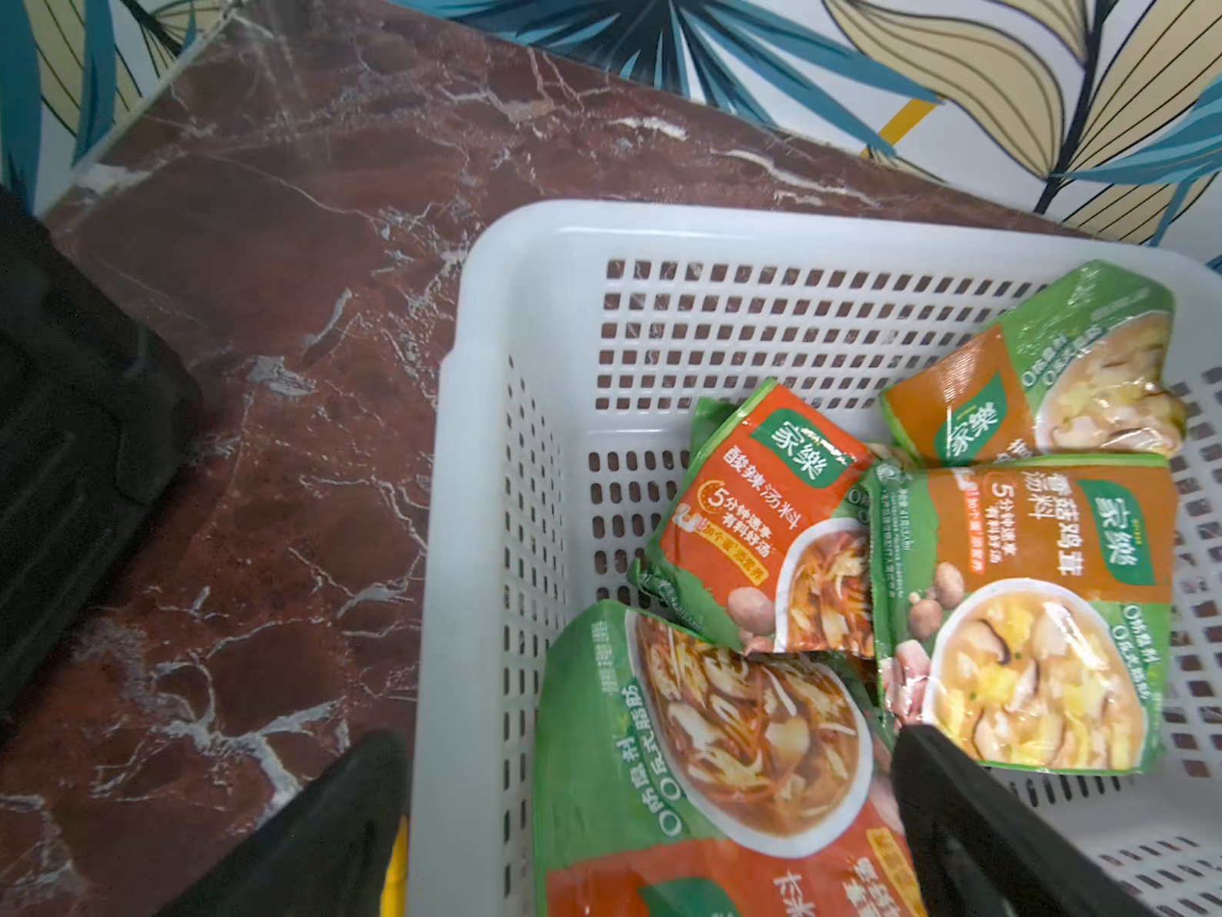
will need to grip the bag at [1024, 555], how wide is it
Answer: 5.3 inches
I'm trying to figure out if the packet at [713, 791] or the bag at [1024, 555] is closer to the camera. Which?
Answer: the packet
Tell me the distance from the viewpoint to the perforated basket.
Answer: 8.4 inches
